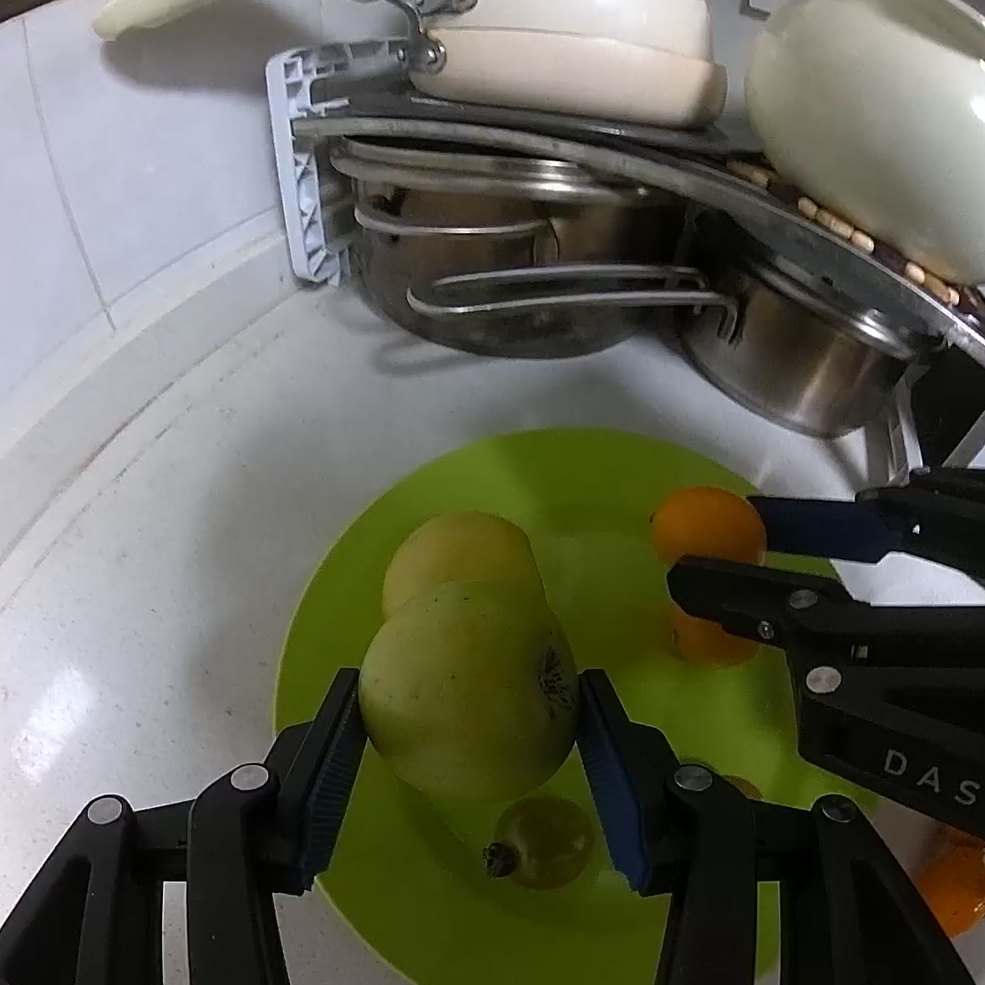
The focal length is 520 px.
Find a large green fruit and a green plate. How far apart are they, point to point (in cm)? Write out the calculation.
Large green fruit: pixel (469, 682), depth: about 9.0 cm
Green plate: pixel (566, 961), depth: about 11.1 cm
Gap in the image plane: about 9.9 cm
Depth gap = 11.1 - 9.0 = 2.1 cm
Total distance = sqrt(gap in the image plane^2 + depth gap^2) = sqrt(9.9^2 + 2.1^2) = 10.1 cm
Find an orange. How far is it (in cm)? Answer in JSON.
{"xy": [715, 523], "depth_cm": 13.8}
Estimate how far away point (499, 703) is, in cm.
9.0
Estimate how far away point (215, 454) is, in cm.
22.5
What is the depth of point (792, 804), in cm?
13.8
